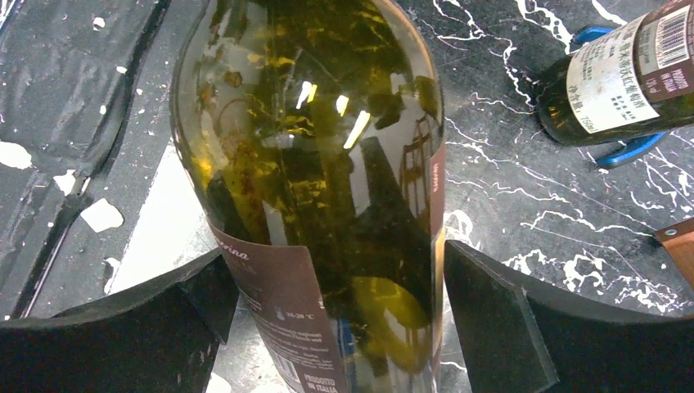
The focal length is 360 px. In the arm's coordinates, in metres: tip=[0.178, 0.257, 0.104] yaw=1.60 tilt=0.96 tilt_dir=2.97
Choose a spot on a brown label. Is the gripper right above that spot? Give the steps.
Brown label: at (273, 272)
Going straight down, the gripper lands at: (343, 245)
Error right in the image ≈ -0.034 m
Error up in the image ≈ -0.002 m
Image right, in the arm's axes = (cos(yaw), sin(yaw)) = (cos(1.60), sin(1.60)) = (-0.029, 1.000)
Image up, in the arm's axes = (-sin(yaw), cos(yaw)) = (-1.000, -0.029)
Move = error right × image right + error up × image up = -0.034 × (-0.029, 1.000) + (-0.002) × (-1.000, -0.029) = (0.003, -0.034) m
Target = tip + move = (0.178, 0.257) + (0.003, -0.034) = (0.181, 0.223) m
Distance to move = √(0.003² + (-0.034)²) = 0.034 m
Lined up (within 0.02 m)? 0.034 ≥ 0.02, so no
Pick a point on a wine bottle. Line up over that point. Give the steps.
Wine bottle: at (615, 90)
Going straight down, the gripper lands at: (343, 245)
Error right in the image ≈ 0.179 m
Error up in the image ≈ 0.090 m
Image right, in the arm's axes = (cos(yaw), sin(yaw)) = (cos(1.60), sin(1.60)) = (-0.029, 1.000)
Image up, in the arm's axes = (-sin(yaw), cos(yaw)) = (-1.000, -0.029)
Move = error right × image right + error up × image up = 0.179 × (-0.029, 1.000) + 0.090 × (-1.000, -0.029) = (-0.095, 0.176) m
Target = tip + move = (0.178, 0.257) + (-0.095, 0.176) = (0.083, 0.433) m
Distance to move = √((-0.095)² + 0.176²) = 0.200 m
Lined up already (within 0.02 m)? 0.200 ≥ 0.02, so no
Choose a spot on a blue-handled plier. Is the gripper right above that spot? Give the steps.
Blue-handled plier: at (629, 151)
Going straight down, the gripper lands at: (343, 245)
Error right in the image ≈ 0.265 m
Error up in the image ≈ 0.066 m
Image right, in the arm's axes = (cos(yaw), sin(yaw)) = (cos(1.60), sin(1.60)) = (-0.029, 1.000)
Image up, in the arm's axes = (-sin(yaw), cos(yaw)) = (-1.000, -0.029)
Move = error right × image right + error up × image up = 0.265 × (-0.029, 1.000) + 0.066 × (-1.000, -0.029) = (-0.074, 0.263) m
Target = tip + move = (0.178, 0.257) + (-0.074, 0.263) = (0.104, 0.520) m
Distance to move = √((-0.074)² + 0.263²) = 0.273 m
Lined up (within 0.02 m)? 0.273 ≥ 0.02, so no
